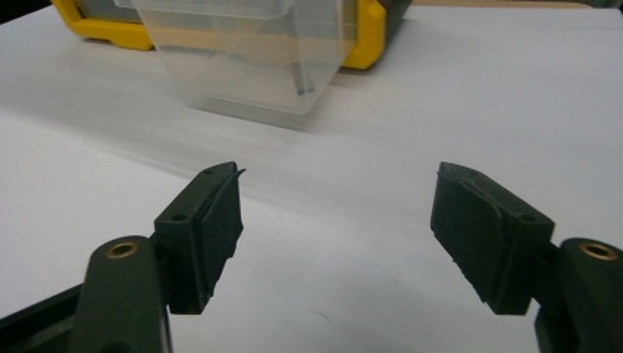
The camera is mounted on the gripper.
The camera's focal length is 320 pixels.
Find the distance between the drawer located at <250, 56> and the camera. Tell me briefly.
0.193m from the camera.
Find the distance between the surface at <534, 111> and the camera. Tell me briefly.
0.223m from the camera.
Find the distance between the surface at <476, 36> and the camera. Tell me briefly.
0.314m from the camera.
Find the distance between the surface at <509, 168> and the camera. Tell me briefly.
0.189m from the camera.
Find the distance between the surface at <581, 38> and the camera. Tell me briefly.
0.289m from the camera.
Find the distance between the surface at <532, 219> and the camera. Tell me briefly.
0.069m from the camera.
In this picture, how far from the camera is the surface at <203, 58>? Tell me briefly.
Roughly 0.209m.
